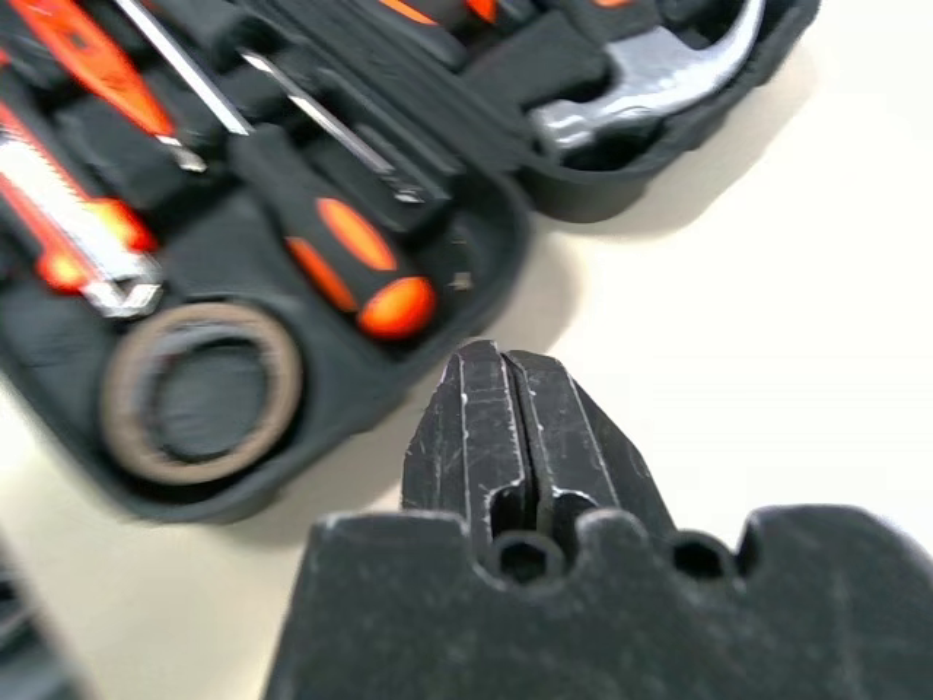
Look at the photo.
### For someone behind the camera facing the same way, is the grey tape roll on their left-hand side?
yes

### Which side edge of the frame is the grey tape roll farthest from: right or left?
right

